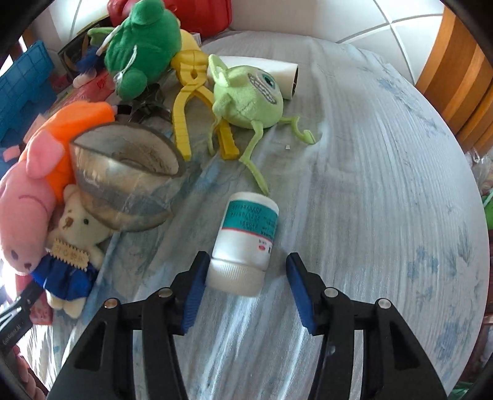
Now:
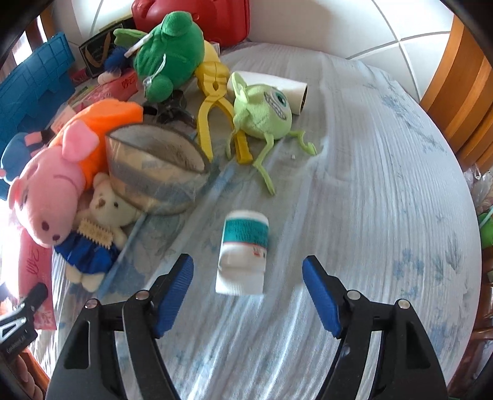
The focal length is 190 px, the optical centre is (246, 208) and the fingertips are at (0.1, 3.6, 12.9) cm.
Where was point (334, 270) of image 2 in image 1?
[344, 279]
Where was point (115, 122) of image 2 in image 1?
[81, 127]
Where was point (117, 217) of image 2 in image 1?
[89, 235]
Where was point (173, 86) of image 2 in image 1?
[147, 79]
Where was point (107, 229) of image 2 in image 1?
[81, 248]
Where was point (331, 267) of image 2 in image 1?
[340, 277]
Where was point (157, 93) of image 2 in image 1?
[129, 89]
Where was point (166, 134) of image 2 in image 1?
[137, 133]
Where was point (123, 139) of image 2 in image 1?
[87, 145]
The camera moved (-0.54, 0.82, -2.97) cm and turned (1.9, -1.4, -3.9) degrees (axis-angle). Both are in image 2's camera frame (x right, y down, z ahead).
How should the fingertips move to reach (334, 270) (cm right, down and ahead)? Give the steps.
Same point in image 1: (344, 279)
Lens distortion: too large to triangulate
Estimated depth ≈ 14.2 cm
Right of the camera ≈ 7.5 cm
Down from the camera ≈ 5.3 cm
Offset = (right, down, depth) - fingertips = (7.5, 5.3, 14.2) - (0.1, 3.6, 12.9) = (7.4, 1.7, 1.3) cm
Between the fingers? no
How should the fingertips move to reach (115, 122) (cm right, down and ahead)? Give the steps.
Same point in image 1: (81, 127)
Lens distortion: too large to triangulate
Estimated depth ≈ 14.8 cm
Right of the camera ≈ -13.7 cm
Down from the camera ≈ -9.0 cm
Offset = (right, down, depth) - fingertips = (-13.7, -9.0, 14.8) - (0.1, 3.6, 12.9) = (-13.8, -12.6, 1.9) cm
Between the fingers? no
